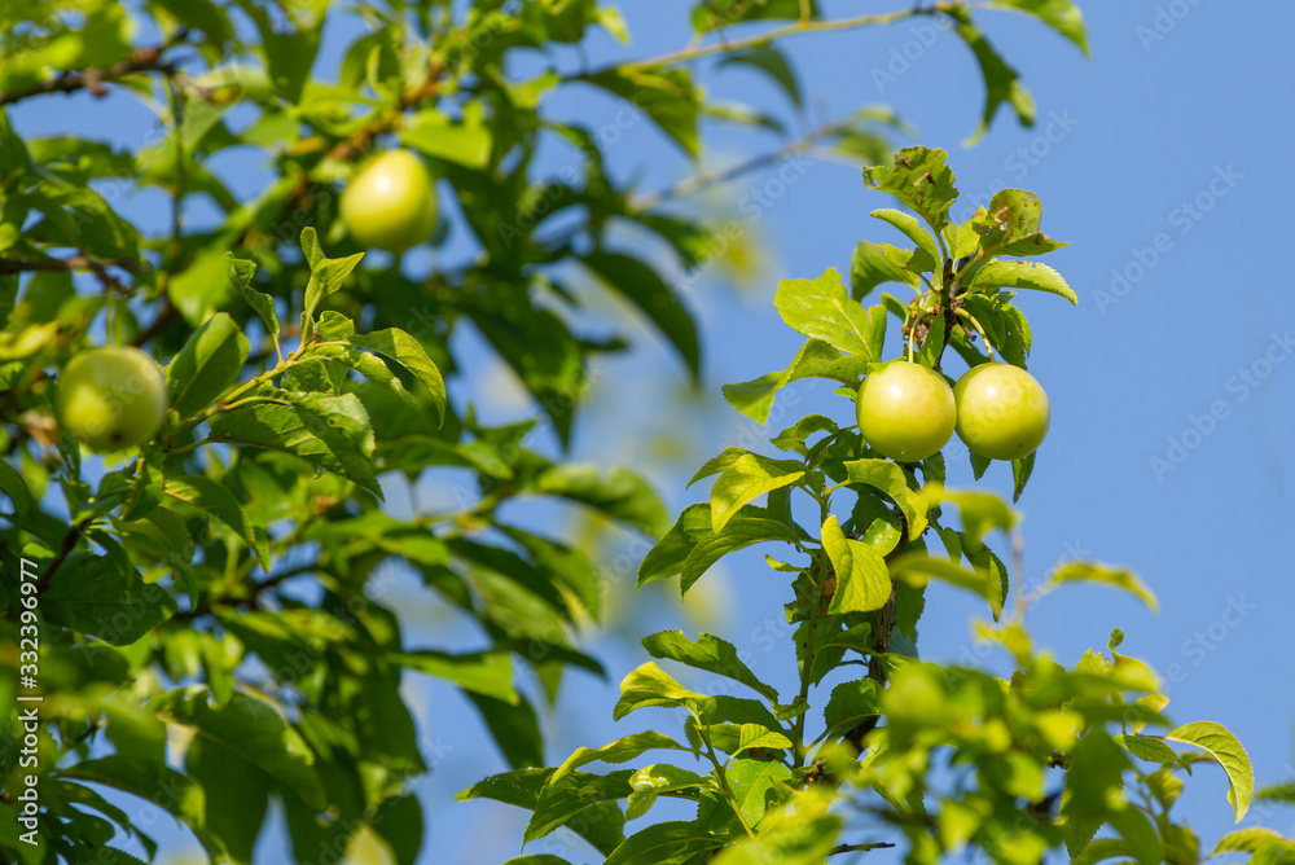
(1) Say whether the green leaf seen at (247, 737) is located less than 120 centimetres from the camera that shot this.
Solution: Yes.
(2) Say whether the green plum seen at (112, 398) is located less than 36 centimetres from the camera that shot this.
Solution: No.
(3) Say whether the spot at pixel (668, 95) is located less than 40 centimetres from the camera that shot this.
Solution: No.
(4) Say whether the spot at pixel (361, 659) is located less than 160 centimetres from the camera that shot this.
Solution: Yes.
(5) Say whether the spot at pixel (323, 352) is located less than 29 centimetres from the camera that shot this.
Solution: No.
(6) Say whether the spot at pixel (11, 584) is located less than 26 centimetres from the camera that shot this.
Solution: No.
